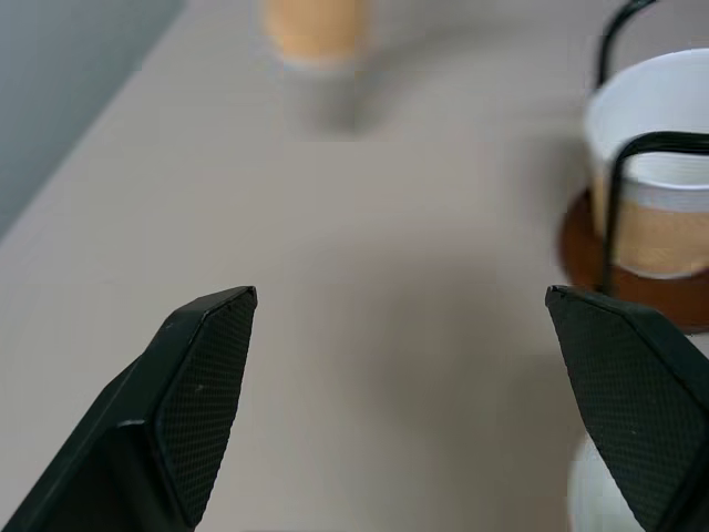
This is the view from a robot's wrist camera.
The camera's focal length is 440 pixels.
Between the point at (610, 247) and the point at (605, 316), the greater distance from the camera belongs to the point at (610, 247).
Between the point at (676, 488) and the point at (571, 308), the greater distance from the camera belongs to the point at (571, 308).
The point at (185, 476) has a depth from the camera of 0.066 m.
